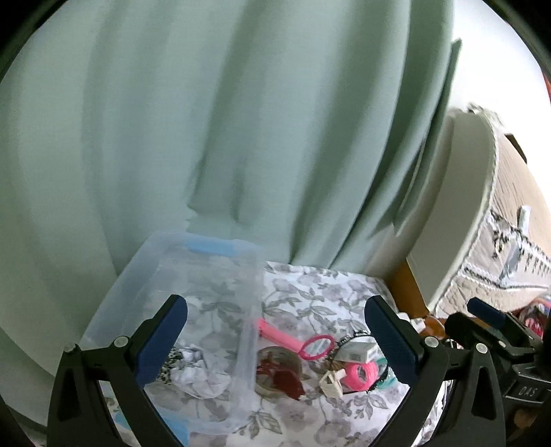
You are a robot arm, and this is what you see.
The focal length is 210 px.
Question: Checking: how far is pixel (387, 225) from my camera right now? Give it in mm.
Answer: Looks like 493 mm.

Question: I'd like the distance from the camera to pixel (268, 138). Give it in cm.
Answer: Estimated at 36.2 cm.

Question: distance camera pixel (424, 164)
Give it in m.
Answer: About 0.345 m from the camera.

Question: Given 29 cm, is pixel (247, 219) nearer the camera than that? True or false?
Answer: false

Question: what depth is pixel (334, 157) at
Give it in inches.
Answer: The depth is 15.5 in.

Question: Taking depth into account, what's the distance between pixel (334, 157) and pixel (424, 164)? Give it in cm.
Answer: Somewhere around 20.3 cm.

